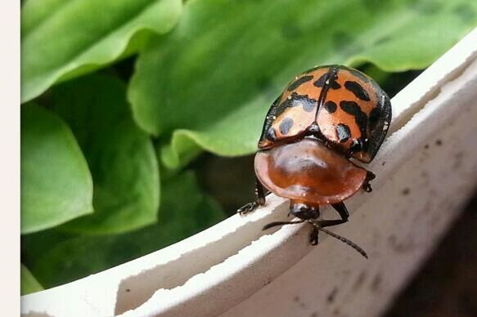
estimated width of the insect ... 0.8cm
